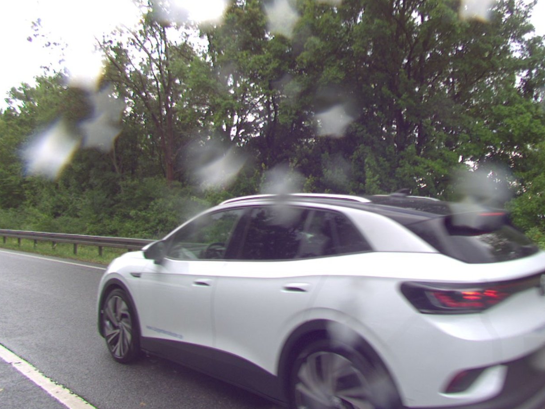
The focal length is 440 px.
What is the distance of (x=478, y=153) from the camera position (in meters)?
10.5

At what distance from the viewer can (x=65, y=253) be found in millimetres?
17924

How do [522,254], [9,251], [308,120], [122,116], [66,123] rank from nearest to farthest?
[522,254] < [308,120] < [9,251] < [66,123] < [122,116]

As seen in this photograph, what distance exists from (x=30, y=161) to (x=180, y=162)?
44.5 ft

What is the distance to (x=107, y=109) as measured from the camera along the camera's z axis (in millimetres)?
24288

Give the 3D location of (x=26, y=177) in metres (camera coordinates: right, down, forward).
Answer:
(-15.94, -1.67, 30.81)

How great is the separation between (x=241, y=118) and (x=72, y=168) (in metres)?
15.2

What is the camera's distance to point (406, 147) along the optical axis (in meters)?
11.5

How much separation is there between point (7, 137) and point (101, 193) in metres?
16.5

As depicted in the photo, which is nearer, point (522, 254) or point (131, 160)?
point (522, 254)

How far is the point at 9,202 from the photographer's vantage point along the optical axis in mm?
33635

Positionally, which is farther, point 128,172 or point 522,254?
point 128,172

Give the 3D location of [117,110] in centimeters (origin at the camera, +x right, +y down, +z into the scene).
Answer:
(-837, -502, 2528)

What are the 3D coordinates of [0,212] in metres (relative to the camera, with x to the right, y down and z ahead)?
(-18.40, 0.53, 32.31)

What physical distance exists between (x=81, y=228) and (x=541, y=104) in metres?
19.0

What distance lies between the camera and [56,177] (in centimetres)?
2724

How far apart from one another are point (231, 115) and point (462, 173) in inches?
263

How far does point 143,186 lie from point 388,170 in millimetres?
14570

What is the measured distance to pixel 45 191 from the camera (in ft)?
90.0

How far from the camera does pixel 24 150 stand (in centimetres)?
3371

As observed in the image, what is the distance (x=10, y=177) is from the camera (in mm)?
35025

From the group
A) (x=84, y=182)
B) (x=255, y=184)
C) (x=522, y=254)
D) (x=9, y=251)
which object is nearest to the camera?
(x=522, y=254)

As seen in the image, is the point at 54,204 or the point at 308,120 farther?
the point at 54,204
